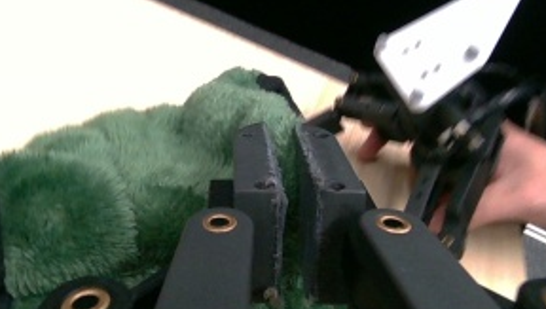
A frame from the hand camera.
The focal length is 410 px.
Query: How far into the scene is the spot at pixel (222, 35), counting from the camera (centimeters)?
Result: 44.1
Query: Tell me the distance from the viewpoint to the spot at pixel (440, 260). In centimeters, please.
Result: 6.5
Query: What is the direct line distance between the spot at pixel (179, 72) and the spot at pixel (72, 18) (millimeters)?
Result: 130
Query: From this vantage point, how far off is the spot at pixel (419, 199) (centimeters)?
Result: 25.2
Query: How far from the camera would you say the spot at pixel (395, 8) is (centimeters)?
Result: 99.9
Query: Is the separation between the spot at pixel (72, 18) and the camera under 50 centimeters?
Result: Yep.
